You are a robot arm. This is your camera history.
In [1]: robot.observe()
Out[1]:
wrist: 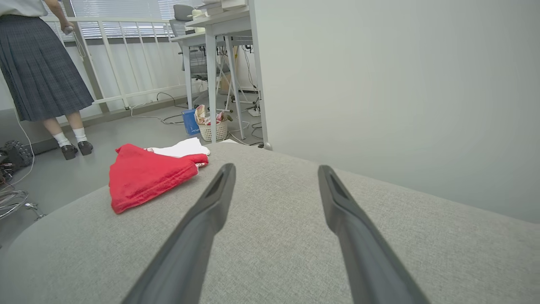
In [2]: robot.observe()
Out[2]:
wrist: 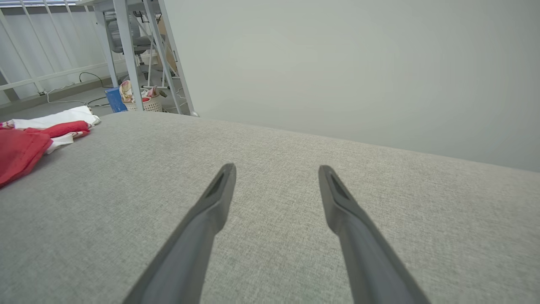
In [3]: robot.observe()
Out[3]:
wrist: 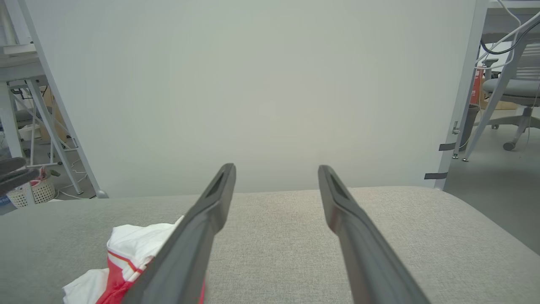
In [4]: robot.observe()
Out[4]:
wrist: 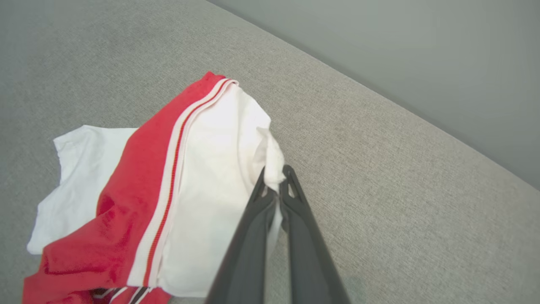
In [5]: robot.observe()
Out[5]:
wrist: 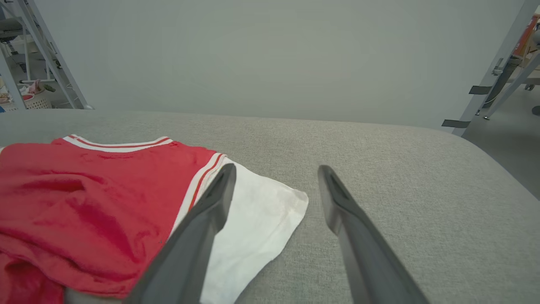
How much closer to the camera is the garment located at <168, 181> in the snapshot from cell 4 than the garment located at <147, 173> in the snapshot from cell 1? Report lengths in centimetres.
23.1cm.
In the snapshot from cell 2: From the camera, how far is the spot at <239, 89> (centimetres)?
~61.4cm.
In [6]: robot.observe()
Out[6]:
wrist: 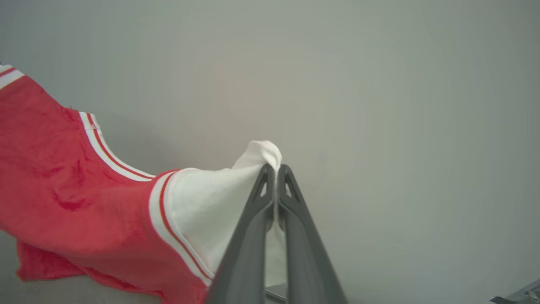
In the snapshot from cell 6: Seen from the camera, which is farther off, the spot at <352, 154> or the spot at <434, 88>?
The spot at <352, 154>.
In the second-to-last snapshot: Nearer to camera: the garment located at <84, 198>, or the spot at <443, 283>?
The spot at <443, 283>.
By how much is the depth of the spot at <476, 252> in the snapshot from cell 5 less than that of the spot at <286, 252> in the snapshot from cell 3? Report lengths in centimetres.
11.3cm.
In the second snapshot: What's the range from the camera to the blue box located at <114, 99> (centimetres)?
~148.7cm.
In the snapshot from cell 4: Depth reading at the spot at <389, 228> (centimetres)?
~19.4cm.
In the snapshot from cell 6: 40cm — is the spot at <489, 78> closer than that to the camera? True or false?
True.
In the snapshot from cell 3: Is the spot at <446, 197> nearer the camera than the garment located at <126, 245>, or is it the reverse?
The garment located at <126, 245>.
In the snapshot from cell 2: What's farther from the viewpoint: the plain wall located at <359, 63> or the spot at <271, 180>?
The plain wall located at <359, 63>.
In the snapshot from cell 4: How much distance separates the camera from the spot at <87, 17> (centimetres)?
~29.9cm.
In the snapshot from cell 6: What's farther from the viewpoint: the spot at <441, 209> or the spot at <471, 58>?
The spot at <441, 209>.
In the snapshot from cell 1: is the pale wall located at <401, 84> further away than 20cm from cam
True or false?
True.
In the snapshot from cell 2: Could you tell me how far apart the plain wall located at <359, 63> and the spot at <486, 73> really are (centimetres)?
~20.8cm.
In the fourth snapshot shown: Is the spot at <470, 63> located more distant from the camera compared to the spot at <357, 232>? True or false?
True.
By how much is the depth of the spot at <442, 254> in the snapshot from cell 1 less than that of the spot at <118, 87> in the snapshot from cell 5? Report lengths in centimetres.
43.4cm.
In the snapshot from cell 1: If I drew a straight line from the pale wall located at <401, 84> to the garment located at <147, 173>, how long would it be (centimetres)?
~56.4cm.
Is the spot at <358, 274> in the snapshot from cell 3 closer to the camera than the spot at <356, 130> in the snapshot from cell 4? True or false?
True.
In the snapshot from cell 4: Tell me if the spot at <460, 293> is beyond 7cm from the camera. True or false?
True.
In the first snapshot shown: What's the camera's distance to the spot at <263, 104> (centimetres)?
~80.6cm.
